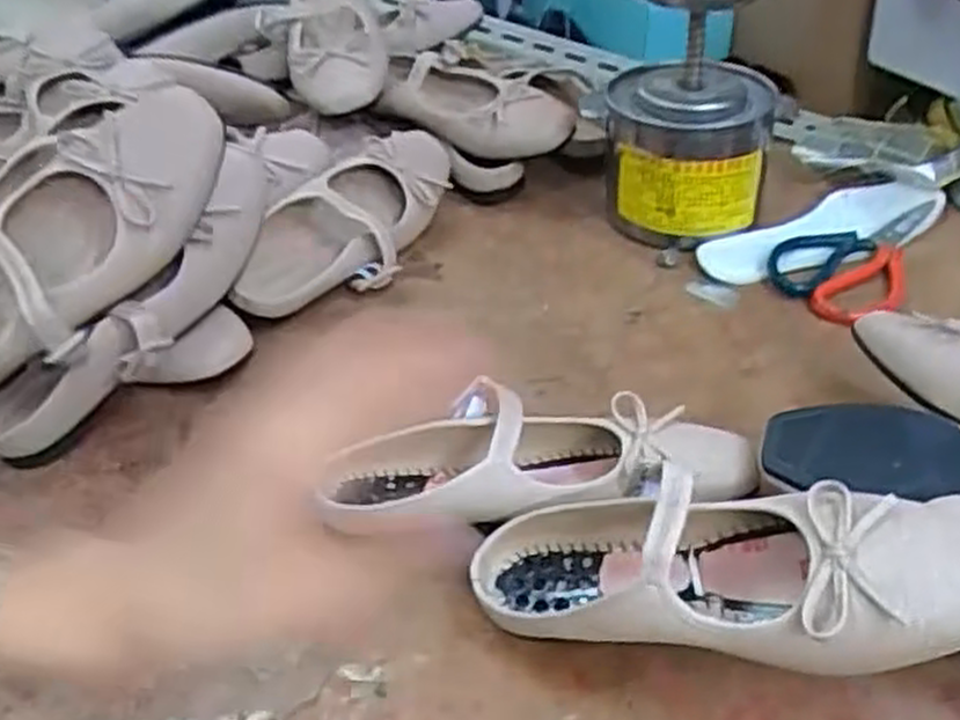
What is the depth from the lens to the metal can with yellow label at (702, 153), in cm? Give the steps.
Edge pixels: (679, 62), (679, 242)
True size parallel to the image plane ~ 15.0 cm
Apparent size = 242 - 62 = 180 px
Focal length ~ 930 px
Distance from the camera = focal length * true size / apparent size = 930 * 15.0 / 180 = 77.5 cm
